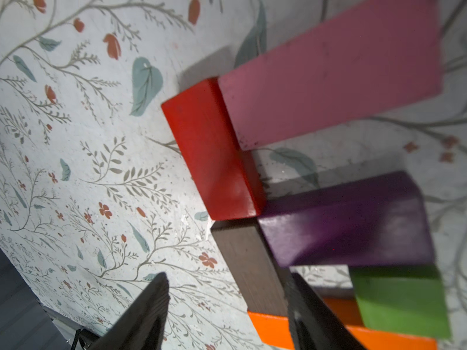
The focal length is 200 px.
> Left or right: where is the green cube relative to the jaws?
right
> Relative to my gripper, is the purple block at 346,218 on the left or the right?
right
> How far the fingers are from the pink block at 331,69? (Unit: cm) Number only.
9.2
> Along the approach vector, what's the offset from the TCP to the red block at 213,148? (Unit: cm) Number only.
2.0
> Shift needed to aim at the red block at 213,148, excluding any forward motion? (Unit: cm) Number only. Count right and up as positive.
-0.8, +5.7
